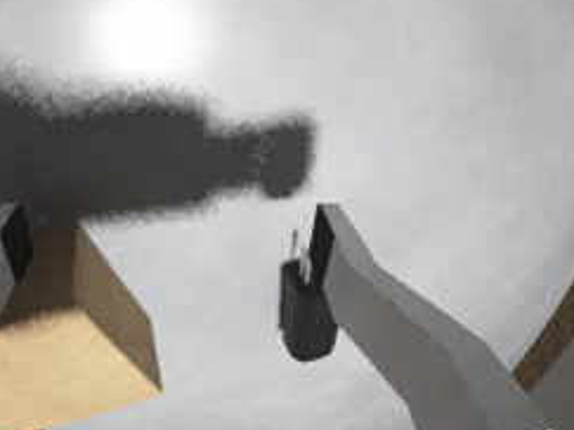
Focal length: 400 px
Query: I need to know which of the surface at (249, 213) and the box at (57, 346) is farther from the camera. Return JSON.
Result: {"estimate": "surface at (249, 213)"}
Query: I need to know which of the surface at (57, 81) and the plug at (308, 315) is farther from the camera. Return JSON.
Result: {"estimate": "plug at (308, 315)"}
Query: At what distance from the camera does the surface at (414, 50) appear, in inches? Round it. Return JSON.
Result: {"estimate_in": 5}
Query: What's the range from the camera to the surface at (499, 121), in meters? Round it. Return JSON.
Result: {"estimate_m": 0.17}
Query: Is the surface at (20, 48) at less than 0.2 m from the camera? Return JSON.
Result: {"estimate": true}
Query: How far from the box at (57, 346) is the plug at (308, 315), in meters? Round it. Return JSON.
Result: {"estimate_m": 0.09}
